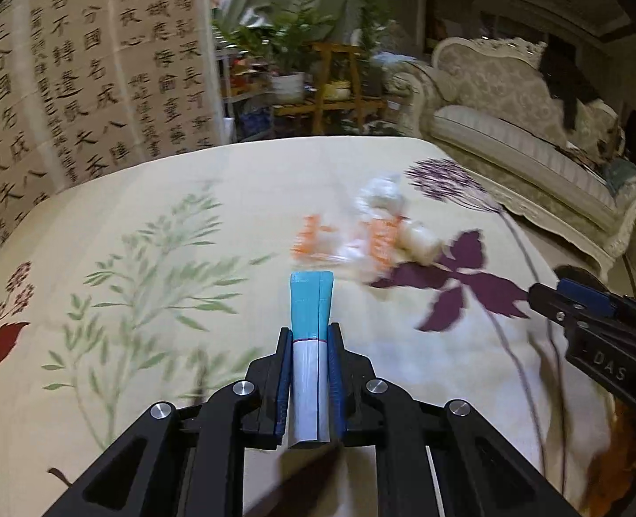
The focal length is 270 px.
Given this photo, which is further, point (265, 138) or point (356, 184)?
point (265, 138)

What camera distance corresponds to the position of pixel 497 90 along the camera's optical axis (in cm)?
131.2

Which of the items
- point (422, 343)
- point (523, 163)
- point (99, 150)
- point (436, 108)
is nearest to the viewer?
point (422, 343)

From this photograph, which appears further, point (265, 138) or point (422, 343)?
point (265, 138)

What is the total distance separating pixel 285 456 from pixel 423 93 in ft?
5.308

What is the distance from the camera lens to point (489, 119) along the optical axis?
3.794 ft

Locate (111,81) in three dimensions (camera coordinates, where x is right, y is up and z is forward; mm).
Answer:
(-594, 531, 487)

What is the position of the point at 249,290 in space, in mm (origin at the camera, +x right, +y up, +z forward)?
(-45, -21, 175)

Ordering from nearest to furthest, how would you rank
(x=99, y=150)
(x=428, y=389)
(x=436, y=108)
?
(x=428, y=389), (x=99, y=150), (x=436, y=108)

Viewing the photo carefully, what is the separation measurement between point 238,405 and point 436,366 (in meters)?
0.116

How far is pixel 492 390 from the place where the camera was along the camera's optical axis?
121 millimetres

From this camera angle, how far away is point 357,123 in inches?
46.14

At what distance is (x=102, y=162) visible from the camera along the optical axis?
601 mm

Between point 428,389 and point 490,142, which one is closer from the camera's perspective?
point 428,389

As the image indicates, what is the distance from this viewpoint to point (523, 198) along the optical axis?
116.2 centimetres

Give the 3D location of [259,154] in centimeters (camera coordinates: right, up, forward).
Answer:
(-7.6, 13.7, 33.2)

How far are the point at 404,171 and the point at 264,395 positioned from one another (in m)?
0.291

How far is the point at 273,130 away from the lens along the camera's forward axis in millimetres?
1346

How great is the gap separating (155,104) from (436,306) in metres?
0.940

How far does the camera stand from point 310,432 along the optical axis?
0.086 meters

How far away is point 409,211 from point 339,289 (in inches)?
4.52

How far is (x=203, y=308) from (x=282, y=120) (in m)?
1.438

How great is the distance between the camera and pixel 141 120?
0.645m
